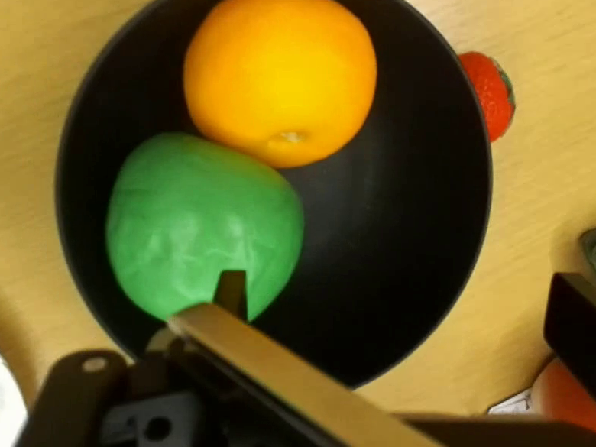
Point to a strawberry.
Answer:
(491, 95)

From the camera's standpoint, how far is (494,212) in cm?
33.0

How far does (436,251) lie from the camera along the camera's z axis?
0.266 m

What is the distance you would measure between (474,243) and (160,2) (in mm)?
160

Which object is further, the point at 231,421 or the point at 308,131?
the point at 308,131

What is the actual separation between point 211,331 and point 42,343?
0.722 ft

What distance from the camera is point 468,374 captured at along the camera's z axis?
0.375 metres

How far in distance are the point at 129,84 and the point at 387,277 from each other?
157mm

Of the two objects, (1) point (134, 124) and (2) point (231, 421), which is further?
(1) point (134, 124)

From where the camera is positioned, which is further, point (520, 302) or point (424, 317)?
point (520, 302)

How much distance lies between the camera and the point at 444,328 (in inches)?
13.95

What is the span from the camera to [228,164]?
21.2 cm

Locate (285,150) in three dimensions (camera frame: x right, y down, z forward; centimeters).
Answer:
(-0.5, -2.9, 21.9)

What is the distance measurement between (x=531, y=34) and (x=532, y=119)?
47 millimetres

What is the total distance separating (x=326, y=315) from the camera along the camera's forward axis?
11.69 inches

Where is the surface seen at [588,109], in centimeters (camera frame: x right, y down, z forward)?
(16.4, -6.5, 31.7)

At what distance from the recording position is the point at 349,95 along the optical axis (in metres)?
0.206

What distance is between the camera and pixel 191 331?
10.9cm
